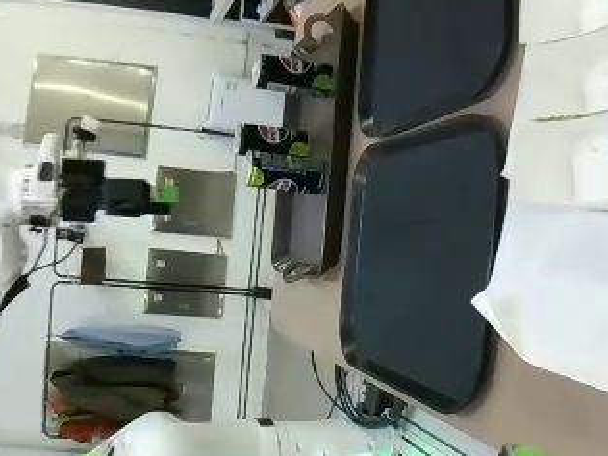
Question: Who's closer to the camera, point (108, 295) or point (16, 241)?
Answer: point (16, 241)

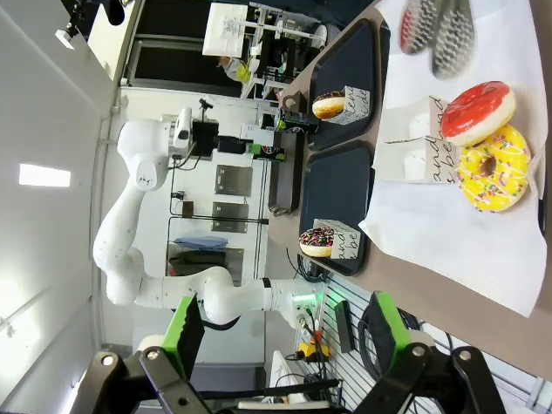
Question: Who's closer to the camera, point (34, 403) or point (412, 171)?
Answer: point (412, 171)

